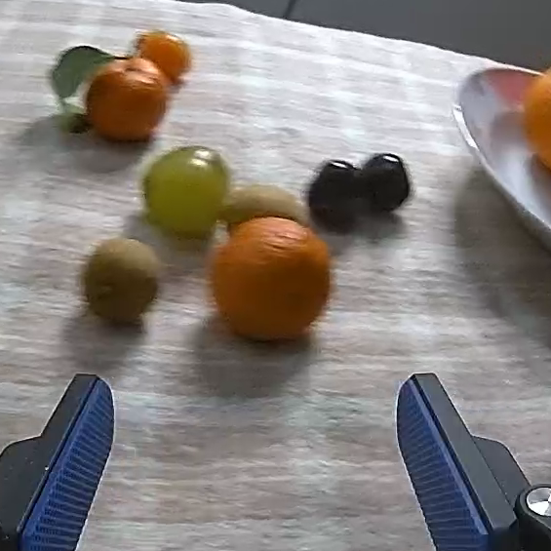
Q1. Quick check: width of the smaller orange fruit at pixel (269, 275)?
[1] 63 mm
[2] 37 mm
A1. 2

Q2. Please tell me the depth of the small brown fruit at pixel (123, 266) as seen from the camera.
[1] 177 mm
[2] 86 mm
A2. 1

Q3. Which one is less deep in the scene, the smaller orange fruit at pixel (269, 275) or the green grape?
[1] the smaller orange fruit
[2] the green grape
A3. 1

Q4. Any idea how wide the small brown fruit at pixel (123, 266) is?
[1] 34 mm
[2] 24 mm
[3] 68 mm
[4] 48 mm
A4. 2

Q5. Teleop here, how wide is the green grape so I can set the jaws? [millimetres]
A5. 31 mm

